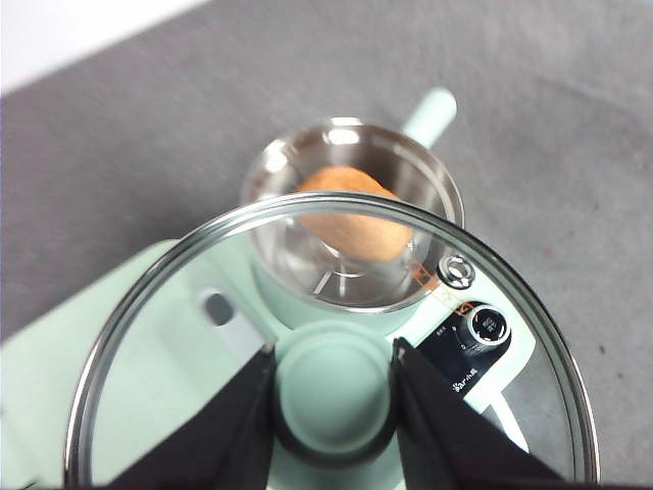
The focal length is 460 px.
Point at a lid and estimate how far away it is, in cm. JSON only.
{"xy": [168, 341], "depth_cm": 32.6}
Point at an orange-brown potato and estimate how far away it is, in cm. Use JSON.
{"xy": [363, 237], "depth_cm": 32.3}
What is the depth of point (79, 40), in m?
0.54
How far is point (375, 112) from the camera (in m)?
0.55
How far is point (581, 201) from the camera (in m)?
0.52
